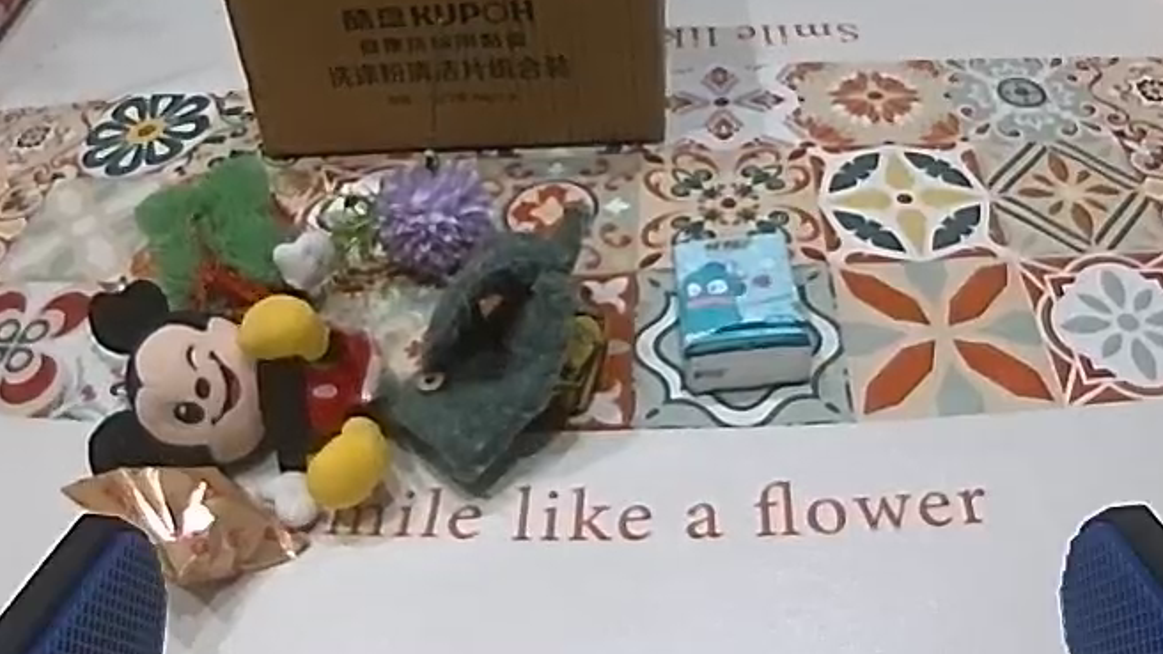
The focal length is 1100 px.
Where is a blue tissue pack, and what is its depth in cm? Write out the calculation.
Location: (736, 328)
Edges: (672, 320), (813, 311)
Size in the image = √((813 - 672)² + (320 - 311)²) = 141 px
Real size ≈ 6.0 cm
Depth = focal length × real size / size in the image = 1100 × 6.0 / 141 = 46.8 cm
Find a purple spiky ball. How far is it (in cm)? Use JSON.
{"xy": [428, 218], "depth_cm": 50.2}
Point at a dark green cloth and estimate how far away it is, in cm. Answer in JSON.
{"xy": [495, 357], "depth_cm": 43.9}
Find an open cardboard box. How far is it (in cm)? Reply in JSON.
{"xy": [452, 11], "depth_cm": 56.1}
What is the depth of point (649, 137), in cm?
60.6
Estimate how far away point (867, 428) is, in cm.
43.6
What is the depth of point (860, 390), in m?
0.451
